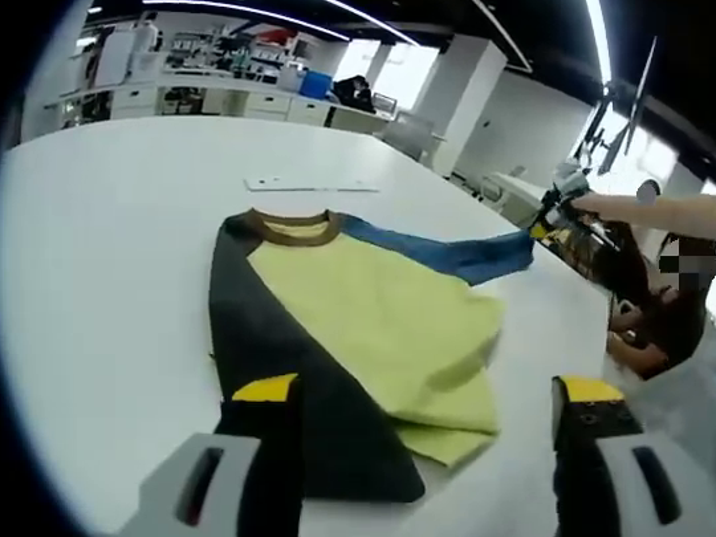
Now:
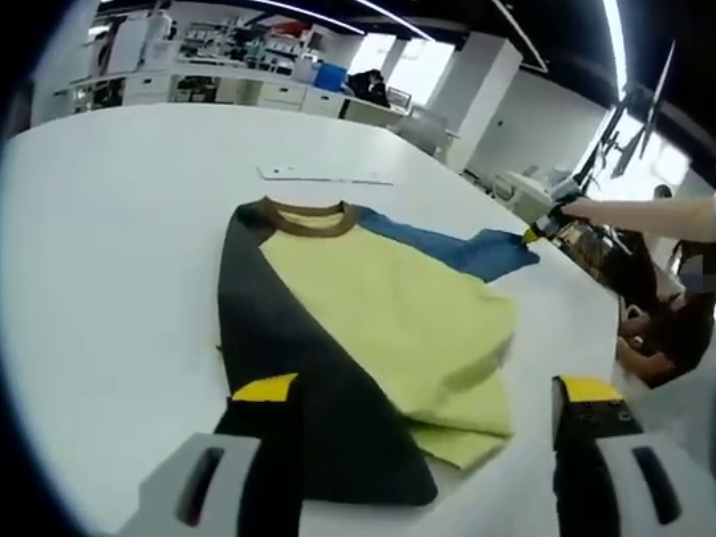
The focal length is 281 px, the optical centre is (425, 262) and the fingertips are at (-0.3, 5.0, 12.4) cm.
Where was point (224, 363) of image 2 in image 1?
[217, 370]
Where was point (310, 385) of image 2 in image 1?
[306, 386]
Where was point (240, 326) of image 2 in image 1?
[231, 334]
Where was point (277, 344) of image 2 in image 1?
[267, 350]
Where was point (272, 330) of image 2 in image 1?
[261, 337]
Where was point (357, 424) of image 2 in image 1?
[344, 424]
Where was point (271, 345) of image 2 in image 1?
[261, 351]
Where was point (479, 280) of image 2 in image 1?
[463, 282]
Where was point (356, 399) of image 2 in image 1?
[345, 400]
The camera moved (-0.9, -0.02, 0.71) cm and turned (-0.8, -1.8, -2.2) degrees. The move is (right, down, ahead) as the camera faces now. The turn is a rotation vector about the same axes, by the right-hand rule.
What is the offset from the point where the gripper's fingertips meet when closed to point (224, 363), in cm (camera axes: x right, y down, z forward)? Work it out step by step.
In image 1: (217, 370)
Lens distortion: too large to triangulate
Depth ≈ 13.5 cm
Right of the camera ≈ -12.7 cm
Down from the camera ≈ 6.4 cm
Offset = (right, down, depth) − fingertips = (-12.7, 6.4, 13.5) − (-0.3, 5.0, 12.4) = (-12.4, 1.4, 1.1) cm
Between the fingers? no
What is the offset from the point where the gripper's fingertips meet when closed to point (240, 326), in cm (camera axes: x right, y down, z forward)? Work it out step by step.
In image 1: (231, 334)
Lens distortion: too large to triangulate
Depth ≈ 15.0 cm
Right of the camera ≈ -12.0 cm
Down from the camera ≈ 4.2 cm
Offset = (right, down, depth) − fingertips = (-12.0, 4.2, 15.0) − (-0.3, 5.0, 12.4) = (-11.7, -0.8, 2.6) cm
Between the fingers? no
